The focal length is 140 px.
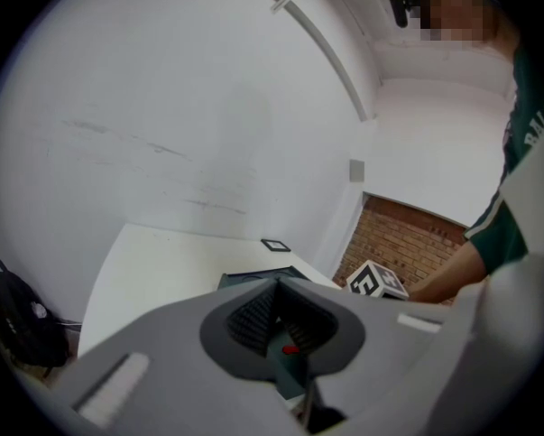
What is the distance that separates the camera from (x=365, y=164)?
1.02m

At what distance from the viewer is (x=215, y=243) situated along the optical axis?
52.7cm

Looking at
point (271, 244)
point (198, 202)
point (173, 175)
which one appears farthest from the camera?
point (271, 244)

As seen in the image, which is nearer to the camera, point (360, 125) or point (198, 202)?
point (198, 202)

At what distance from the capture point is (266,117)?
52.4 centimetres

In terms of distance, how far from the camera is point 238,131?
48.3 cm

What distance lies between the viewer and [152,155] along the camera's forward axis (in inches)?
13.35

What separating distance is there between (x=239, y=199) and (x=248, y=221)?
12.5cm

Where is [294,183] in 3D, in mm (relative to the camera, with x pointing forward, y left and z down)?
(772, -132, -200)

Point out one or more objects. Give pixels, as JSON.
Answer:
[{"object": "box", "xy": [252, 277]}]

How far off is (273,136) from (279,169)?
16.3cm

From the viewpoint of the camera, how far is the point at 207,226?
54.7 cm

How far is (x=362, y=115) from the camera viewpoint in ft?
3.15

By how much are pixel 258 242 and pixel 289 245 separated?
296mm

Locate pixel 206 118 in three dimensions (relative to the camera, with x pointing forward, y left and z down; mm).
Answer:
(394, 238, -356)

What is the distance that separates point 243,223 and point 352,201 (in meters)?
1.05

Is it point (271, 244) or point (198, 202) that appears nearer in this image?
point (198, 202)

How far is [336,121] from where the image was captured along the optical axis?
80.6cm
